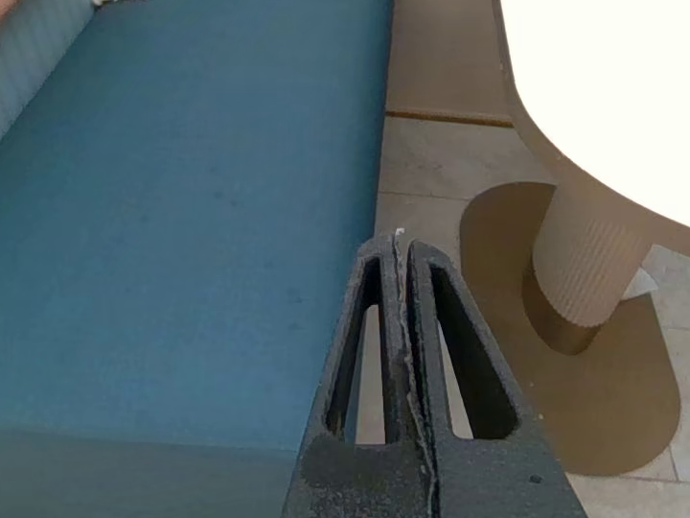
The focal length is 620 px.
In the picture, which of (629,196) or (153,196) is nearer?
(629,196)

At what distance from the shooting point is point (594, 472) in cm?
105.1

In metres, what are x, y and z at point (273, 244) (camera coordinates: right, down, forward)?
(-0.082, -0.018, 0.738)

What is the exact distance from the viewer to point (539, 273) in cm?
119.1

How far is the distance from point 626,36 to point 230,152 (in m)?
0.515

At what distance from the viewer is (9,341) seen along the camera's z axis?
63.1cm

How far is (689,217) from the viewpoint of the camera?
14.08 inches

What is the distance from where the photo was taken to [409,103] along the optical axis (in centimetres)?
173.8

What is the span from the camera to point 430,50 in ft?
5.316

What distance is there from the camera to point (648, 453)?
108.3 centimetres

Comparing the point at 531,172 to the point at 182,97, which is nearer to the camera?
the point at 182,97

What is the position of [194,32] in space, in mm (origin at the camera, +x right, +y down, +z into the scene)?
(-252, -381, 1066)

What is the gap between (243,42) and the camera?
105.0cm

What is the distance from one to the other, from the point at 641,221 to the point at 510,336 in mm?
895

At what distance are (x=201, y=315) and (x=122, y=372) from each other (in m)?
0.099

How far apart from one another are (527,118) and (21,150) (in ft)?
2.297

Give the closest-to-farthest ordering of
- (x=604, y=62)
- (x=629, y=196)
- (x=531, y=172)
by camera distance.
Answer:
(x=629, y=196)
(x=604, y=62)
(x=531, y=172)

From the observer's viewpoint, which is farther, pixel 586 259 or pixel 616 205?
pixel 586 259

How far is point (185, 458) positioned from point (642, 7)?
0.573 metres

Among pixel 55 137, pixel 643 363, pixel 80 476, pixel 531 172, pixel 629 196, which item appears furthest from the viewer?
pixel 531 172

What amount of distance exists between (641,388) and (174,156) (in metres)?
0.926

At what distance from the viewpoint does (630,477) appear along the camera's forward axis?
1077 mm

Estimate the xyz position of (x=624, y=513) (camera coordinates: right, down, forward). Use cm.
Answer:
(46.6, 42.4, 103.4)
